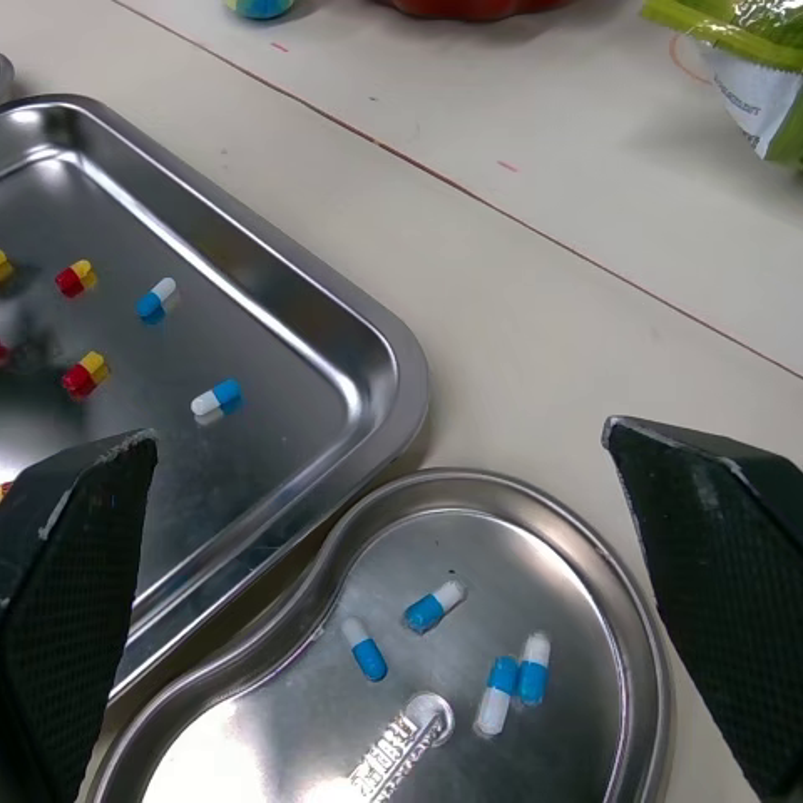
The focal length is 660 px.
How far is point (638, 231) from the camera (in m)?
0.30
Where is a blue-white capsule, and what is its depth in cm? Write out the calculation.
Pixel: (539, 648)
Edges: (530, 705), (538, 633)
Span in the image = sqrt((538 - 530)**2 + (705 - 633)**2) = 72 px
True span ~ 2.0 cm
Depth = focal length * true span / span in the image = 660 * 2.0 / 72 = 18.3 cm
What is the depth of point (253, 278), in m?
0.29
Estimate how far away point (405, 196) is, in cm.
32.4
